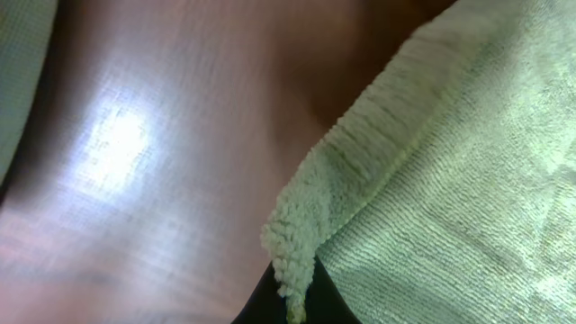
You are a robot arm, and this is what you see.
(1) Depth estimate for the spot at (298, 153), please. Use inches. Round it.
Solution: 6 in
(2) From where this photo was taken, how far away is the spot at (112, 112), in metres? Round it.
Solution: 0.13 m
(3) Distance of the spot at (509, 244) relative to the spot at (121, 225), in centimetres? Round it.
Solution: 19 cm
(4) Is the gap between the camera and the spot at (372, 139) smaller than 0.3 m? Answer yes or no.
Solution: Yes
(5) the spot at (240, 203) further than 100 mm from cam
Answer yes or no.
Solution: Yes
